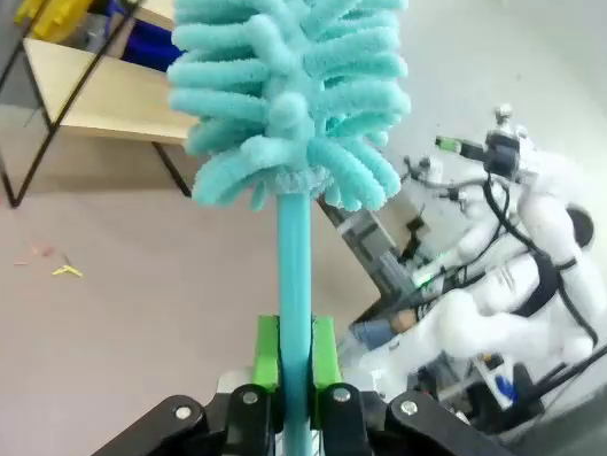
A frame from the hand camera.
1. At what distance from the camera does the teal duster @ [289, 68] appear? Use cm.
approx. 10.7 cm
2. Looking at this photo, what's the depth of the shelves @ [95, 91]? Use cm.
approx. 54.9 cm
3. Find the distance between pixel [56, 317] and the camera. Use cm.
approx. 46.7 cm
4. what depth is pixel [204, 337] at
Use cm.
approx. 65.6 cm
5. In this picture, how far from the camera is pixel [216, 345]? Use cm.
approx. 66.4 cm
